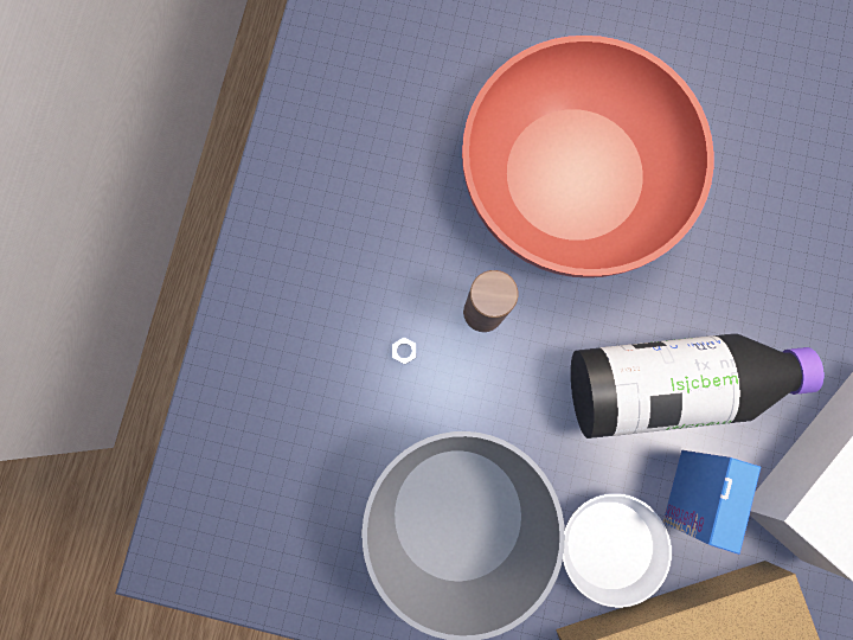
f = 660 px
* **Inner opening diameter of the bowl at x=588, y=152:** 15.9 cm
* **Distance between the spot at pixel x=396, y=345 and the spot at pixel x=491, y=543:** 14.8 cm
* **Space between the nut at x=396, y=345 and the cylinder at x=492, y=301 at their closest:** 3.9 cm
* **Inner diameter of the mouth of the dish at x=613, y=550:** 6.9 cm
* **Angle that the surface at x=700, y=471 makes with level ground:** 90 deg
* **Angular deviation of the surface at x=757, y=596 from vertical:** 90 deg
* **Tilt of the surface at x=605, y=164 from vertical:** 90 deg
